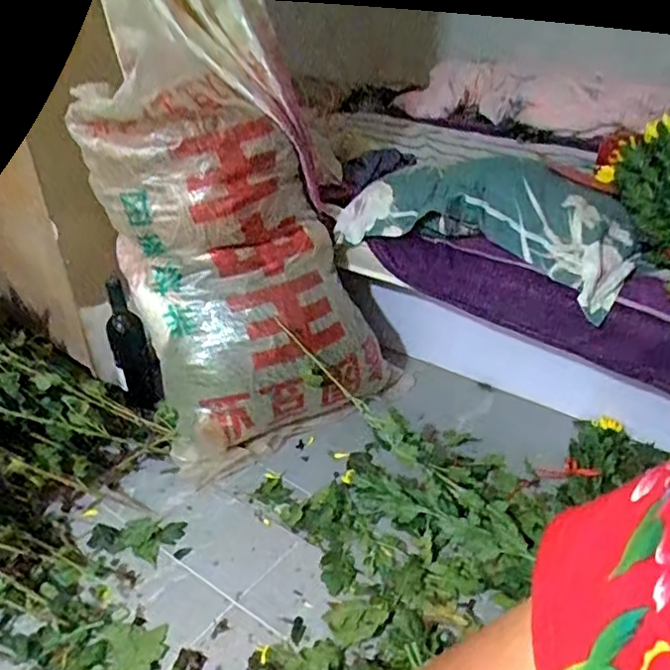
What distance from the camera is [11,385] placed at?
100.1 cm

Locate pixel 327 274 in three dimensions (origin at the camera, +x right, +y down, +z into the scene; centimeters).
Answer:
(-1.4, -11.5, 111.0)

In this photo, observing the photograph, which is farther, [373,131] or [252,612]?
[373,131]

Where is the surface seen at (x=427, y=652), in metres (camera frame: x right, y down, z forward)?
(0.119, 0.409, 0.756)

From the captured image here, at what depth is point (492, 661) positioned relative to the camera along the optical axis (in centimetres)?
25.5

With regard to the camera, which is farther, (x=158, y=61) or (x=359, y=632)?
(x=158, y=61)

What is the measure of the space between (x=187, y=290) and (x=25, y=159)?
37.2cm

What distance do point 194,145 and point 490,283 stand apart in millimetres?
527

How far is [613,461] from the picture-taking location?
1.00 metres

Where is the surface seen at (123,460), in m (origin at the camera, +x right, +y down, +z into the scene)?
(-0.385, 0.228, 1.070)

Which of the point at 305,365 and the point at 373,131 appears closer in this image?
the point at 305,365

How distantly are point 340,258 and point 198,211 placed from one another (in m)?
0.33

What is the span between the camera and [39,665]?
775 mm

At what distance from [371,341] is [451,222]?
0.28 metres

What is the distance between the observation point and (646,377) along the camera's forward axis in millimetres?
909

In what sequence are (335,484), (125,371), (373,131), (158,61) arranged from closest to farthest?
(158,61) < (335,484) < (125,371) < (373,131)

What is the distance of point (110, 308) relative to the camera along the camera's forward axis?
1.13 meters

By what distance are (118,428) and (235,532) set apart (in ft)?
1.00

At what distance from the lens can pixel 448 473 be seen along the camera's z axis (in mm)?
941

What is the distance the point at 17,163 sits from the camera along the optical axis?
40.94 inches

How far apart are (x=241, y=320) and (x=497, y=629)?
78.2 centimetres

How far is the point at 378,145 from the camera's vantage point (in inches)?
58.73

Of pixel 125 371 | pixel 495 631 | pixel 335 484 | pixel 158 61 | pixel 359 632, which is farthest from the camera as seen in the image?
pixel 125 371
